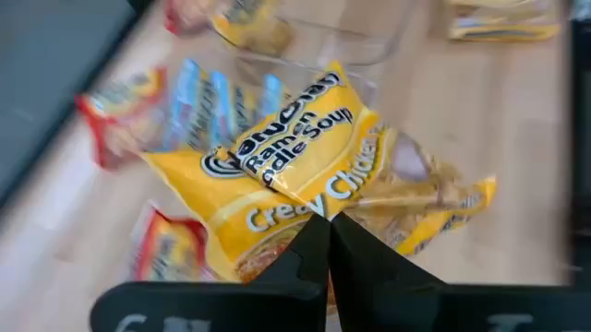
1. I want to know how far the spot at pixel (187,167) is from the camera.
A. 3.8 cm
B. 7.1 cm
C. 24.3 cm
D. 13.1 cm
D. 13.1 cm
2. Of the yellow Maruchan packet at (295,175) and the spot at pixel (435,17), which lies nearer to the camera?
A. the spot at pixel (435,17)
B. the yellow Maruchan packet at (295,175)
B. the yellow Maruchan packet at (295,175)
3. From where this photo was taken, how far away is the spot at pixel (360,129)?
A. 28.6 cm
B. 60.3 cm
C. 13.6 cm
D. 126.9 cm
C. 13.6 cm
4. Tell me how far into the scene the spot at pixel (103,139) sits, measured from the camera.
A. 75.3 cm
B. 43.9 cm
B. 43.9 cm
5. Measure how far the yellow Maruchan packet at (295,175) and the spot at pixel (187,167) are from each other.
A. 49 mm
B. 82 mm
A. 49 mm
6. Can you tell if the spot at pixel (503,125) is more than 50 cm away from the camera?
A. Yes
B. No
B. No
